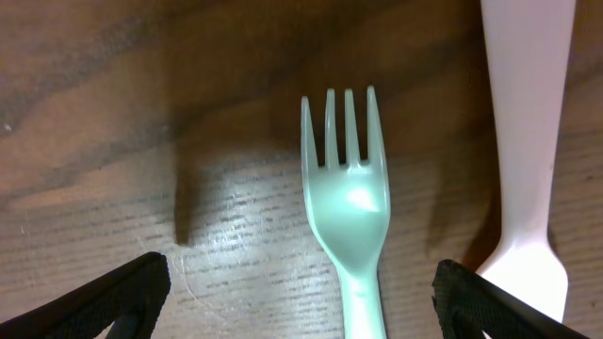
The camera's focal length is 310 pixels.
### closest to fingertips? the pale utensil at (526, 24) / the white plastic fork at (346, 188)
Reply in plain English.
The white plastic fork is the nearer one.

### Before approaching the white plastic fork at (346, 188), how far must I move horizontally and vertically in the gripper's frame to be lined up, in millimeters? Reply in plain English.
It's 15 mm right and 26 mm up in the gripper's frame.

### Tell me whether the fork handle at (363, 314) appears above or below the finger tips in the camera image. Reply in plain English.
The fork handle at (363, 314) appears below the finger tips in the camera image.

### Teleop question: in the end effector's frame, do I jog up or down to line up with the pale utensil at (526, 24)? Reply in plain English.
In the end effector's frame, the vertical direction toward the pale utensil at (526, 24) is up.

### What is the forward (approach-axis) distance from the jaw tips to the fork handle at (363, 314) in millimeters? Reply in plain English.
Roughly 7 mm.

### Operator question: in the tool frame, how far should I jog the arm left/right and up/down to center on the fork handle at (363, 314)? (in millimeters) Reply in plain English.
To line the gripper up with the fork handle at (363, 314) in its own frame, it should move 24 mm right and 24 mm down.

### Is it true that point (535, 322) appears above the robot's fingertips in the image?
No.

